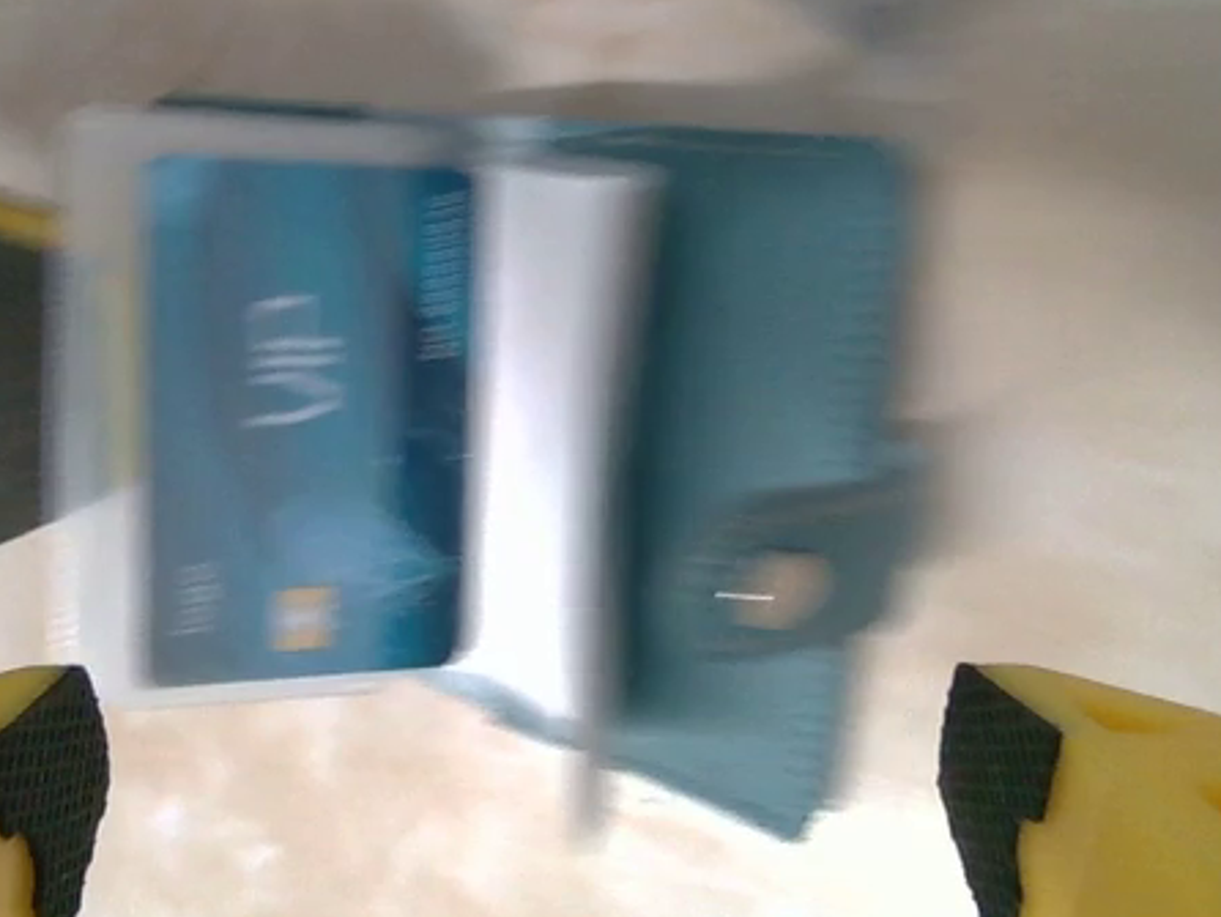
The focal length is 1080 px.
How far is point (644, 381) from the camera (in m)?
0.157
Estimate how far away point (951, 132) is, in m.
0.148
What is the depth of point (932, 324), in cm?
15.1
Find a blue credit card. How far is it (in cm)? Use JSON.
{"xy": [307, 286], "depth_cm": 17.0}
